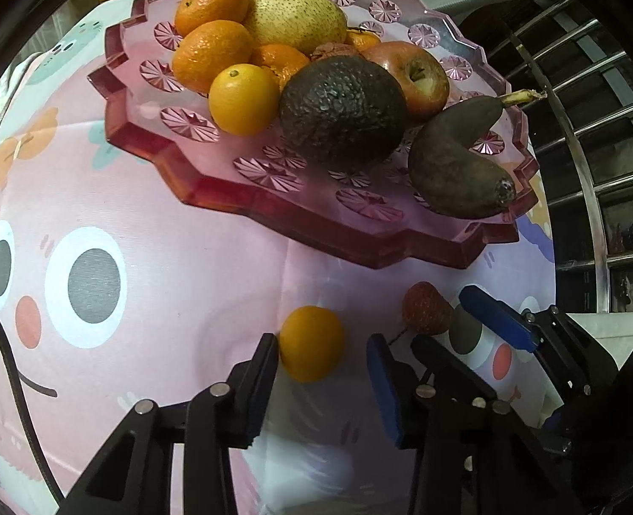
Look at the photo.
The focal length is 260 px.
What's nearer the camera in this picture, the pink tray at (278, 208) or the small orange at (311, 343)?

The pink tray.

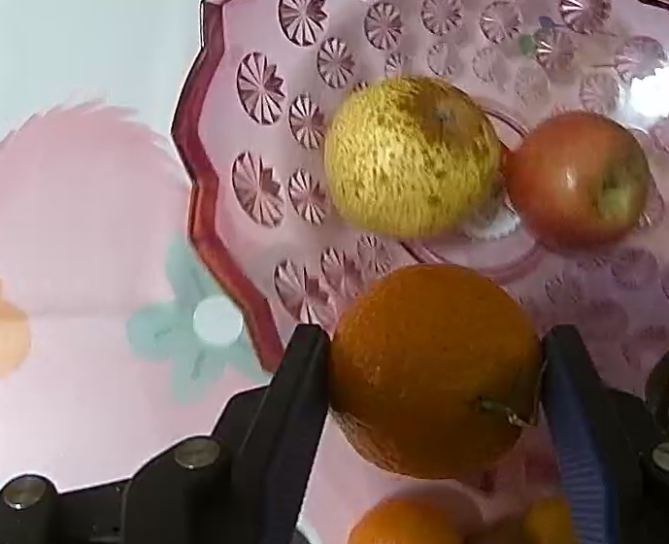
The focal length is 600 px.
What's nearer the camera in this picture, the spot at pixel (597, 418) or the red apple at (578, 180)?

The spot at pixel (597, 418).

